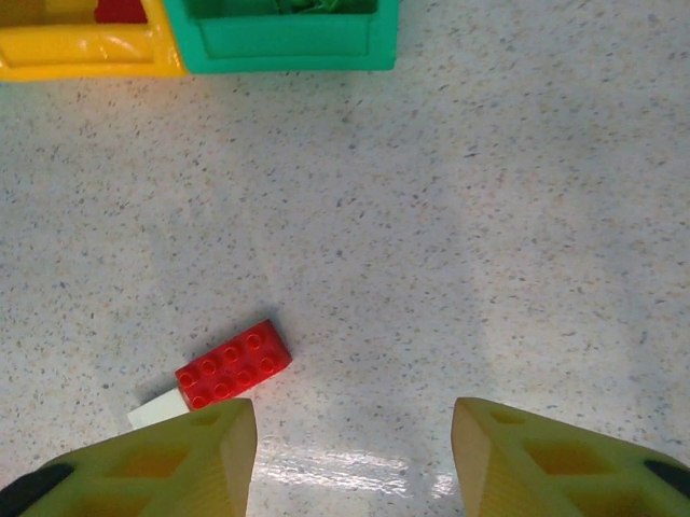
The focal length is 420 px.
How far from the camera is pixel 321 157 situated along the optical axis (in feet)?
0.880

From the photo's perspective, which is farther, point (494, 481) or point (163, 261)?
point (163, 261)

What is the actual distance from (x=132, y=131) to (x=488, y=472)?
0.293 m

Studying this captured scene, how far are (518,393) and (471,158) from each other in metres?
0.148

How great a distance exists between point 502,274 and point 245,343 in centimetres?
16.3

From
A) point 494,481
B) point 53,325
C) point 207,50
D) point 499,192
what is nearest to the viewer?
point 494,481

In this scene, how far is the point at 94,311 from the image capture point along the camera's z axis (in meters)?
0.282

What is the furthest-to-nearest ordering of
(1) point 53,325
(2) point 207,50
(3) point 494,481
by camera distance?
(1) point 53,325 → (2) point 207,50 → (3) point 494,481

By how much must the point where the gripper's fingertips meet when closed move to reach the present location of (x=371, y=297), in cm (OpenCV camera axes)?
(1.4, -1.3, 17.4)

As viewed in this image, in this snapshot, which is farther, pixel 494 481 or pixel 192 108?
pixel 192 108

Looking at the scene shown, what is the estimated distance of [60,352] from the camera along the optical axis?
0.931ft

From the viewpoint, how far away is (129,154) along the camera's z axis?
27.9 cm

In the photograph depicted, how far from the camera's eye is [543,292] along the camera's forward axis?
258 mm

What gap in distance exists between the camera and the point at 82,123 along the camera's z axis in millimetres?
281

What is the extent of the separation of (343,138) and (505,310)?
0.484ft

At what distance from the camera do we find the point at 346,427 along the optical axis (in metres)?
0.268

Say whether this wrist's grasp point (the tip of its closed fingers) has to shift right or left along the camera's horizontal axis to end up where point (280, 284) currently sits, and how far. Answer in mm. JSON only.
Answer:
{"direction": "left", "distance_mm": 44}

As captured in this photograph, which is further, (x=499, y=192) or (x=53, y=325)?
(x=53, y=325)

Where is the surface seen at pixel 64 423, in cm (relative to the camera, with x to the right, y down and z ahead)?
(-19.2, 11.0, 28.4)

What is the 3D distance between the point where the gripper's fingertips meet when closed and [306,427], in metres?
0.193

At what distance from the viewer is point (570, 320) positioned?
25.7 centimetres

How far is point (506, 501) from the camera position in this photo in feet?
0.211

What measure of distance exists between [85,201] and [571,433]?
30.8 centimetres

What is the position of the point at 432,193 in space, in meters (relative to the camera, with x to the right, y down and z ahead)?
(0.054, -0.043, 0.263)

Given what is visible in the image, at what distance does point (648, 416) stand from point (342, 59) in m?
0.278

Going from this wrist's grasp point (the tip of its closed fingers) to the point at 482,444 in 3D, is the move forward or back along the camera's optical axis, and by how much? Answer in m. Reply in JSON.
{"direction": "back", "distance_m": 0.019}

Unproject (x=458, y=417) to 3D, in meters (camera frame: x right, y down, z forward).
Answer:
(0.023, 0.032, 0.088)
